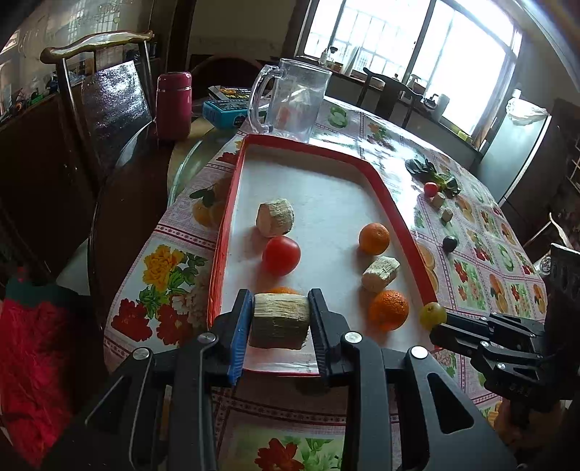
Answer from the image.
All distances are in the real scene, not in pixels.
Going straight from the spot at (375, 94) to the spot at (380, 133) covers 113.1 cm.
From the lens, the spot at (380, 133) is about 47.7 cm away.
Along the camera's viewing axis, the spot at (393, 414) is 12.6 cm out.
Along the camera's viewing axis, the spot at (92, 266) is 18.4 cm out.
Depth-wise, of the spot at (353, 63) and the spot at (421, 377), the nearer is the spot at (421, 377).
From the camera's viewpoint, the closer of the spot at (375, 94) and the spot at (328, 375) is the spot at (328, 375).
